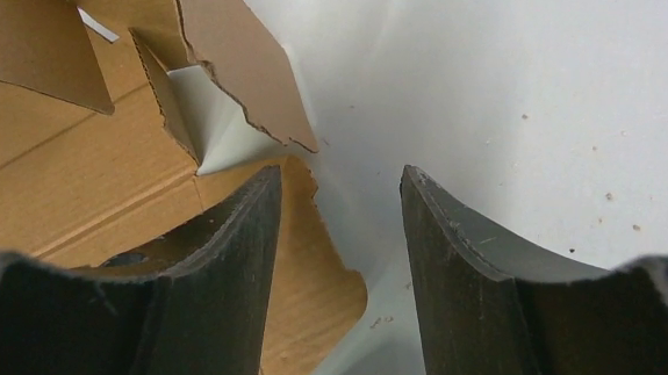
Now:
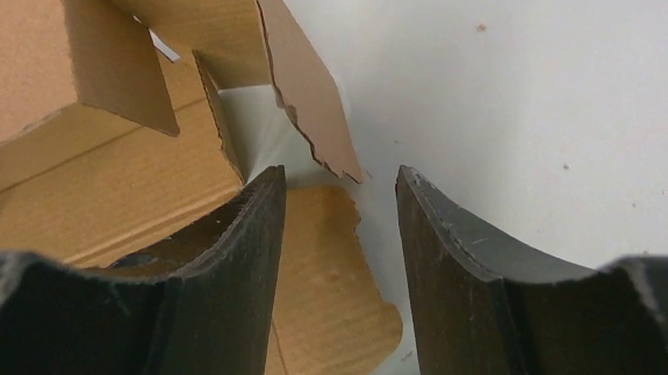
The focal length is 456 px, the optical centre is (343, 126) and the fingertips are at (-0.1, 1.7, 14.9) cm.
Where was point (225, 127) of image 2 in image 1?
[175, 107]
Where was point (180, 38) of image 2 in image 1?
[113, 15]
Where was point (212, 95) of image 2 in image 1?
[154, 74]
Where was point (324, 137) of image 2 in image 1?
[262, 100]
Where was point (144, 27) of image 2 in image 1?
[71, 4]
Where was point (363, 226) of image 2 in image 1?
[321, 195]
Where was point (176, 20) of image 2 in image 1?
out of view
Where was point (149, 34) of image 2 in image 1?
[77, 12]
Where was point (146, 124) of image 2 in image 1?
[75, 102]
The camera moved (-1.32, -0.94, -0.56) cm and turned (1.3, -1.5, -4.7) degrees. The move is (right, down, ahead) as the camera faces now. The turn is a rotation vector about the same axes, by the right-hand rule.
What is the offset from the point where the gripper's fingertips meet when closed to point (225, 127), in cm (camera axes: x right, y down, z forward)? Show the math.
In image 1: (175, 107)
Lens distortion: small
With the camera's turn undone = (175, 107) rotated by (-1.3, 1.5, 4.7) degrees = (190, 104)
Disparity in x = 190 - 225 = -35 px
Pixels from centre = 190 - 343 = -153 px
Depth = (focal length * move right - pixels from centre * move ahead) / disparity = (456 * (-1.32) - (-153) * (-0.56)) / (-35) = (-601.92 - 85.68) / (-35) = -687.6 / (-35) = 19.6 cm
Right of the camera = (x - centre x) * depth / focal length = (225 - 343) * 19.6 / 456 = -5.1 cm
Down from the camera = (y - centre y) * depth / focal length = (127 - 126) * 19.6 / 456 = 0.0 cm
From the fingertips = (right, down, depth) - fingertips = (-5.1, 0.0, 19.6) - (-0.1, 1.7, 14.9) = (-5.0, -1.7, 4.7) cm
Would closing now pinch that exact spot? no
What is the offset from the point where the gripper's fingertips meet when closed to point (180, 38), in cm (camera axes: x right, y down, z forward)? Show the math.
In image 1: (113, 15)
Lens distortion: small
With the camera's turn undone = (113, 15) rotated by (-1.3, 1.5, 4.7) degrees = (138, 10)
Disparity in x = 138 - 180 = -42 px
Pixels from centre = 138 - 343 = -205 px
Depth = (focal length * move right - pixels from centre * move ahead) / disparity = (456 * (-1.32) - (-205) * (-0.56)) / (-42) = (-601.92 - 114.8) / (-42) = -716.72 / (-42) = 17.1 cm
Right of the camera = (x - centre x) * depth / focal length = (180 - 343) * 17.1 / 456 = -6.1 cm
Down from the camera = (y - centre y) * depth / focal length = (38 - 126) * 17.1 / 456 = -3.3 cm
From the fingertips = (right, down, depth) - fingertips = (-6.1, -3.3, 17.1) - (-0.1, 1.7, 14.9) = (-6.0, -5.0, 2.2) cm
Would closing now pinch that exact spot? no
